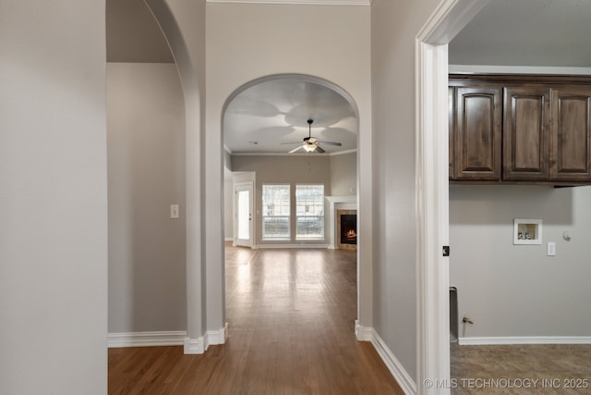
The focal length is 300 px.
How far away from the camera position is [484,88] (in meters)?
2.44

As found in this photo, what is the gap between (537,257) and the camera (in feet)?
9.27

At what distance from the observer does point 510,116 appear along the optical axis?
244 centimetres

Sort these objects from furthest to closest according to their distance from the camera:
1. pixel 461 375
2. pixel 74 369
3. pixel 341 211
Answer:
pixel 341 211 > pixel 461 375 > pixel 74 369

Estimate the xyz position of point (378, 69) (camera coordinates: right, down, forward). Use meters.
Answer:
(0.73, -1.12, 2.63)

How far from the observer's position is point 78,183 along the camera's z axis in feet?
3.43

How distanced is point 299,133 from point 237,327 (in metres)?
4.86

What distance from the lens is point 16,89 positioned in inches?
32.3

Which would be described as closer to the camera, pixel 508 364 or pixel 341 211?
pixel 508 364

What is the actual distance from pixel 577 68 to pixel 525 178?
59.5 inches

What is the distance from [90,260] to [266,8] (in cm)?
267

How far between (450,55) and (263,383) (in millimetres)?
3226

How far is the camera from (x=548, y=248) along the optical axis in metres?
2.83

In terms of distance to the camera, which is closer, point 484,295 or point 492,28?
point 492,28

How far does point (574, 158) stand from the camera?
2467 millimetres

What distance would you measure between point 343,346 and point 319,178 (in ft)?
22.8

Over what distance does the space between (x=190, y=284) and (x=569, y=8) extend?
3551 millimetres

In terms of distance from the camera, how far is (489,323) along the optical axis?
2.80 metres

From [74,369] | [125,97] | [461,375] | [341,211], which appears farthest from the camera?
[341,211]

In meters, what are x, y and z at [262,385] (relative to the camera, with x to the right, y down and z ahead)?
(-0.23, 1.31, 2.09)

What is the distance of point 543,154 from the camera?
8.06ft

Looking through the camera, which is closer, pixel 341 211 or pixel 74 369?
pixel 74 369

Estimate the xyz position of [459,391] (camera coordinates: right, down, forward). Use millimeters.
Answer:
(1160, 1373, 2117)
